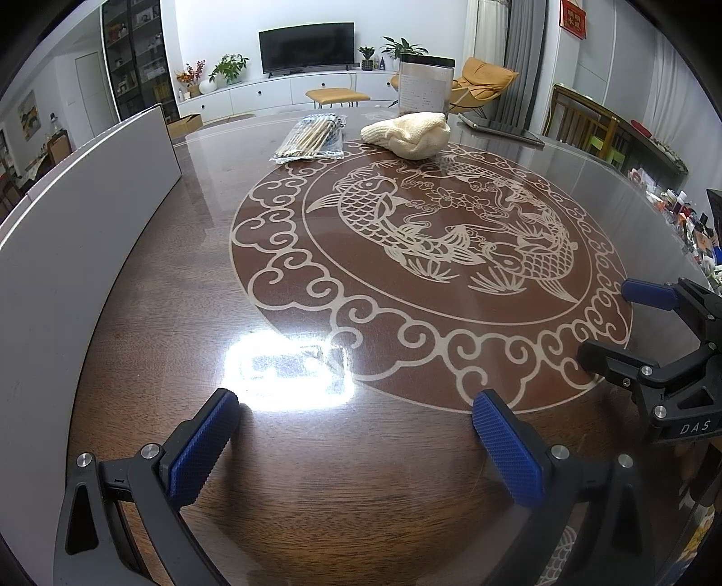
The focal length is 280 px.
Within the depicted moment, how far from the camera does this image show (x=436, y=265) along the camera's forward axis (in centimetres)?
14.9

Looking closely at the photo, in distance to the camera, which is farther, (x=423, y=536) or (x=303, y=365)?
(x=303, y=365)

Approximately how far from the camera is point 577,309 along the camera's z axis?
131mm

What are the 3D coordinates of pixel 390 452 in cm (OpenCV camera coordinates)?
(1.4, 5.2, 9.4)

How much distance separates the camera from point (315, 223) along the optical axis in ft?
0.565

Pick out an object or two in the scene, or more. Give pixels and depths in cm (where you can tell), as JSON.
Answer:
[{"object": "worktop", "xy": [190, 280], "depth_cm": 14.6}, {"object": "grey panel", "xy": [68, 235]}]

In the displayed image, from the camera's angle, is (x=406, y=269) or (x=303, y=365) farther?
(x=406, y=269)

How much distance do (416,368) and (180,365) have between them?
4.32 inches

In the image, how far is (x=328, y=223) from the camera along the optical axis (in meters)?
0.171

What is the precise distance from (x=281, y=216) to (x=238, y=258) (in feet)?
0.148

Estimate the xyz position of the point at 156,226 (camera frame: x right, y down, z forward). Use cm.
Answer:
(-16.5, -7.2, 18.3)

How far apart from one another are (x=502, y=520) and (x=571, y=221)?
0.807 ft

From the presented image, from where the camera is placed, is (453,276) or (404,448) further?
(453,276)

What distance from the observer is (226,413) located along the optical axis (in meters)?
0.090

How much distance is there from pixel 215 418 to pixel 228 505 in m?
0.037

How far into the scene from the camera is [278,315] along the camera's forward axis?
130mm

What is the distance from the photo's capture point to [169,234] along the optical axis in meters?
0.175

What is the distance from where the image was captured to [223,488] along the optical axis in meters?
0.083
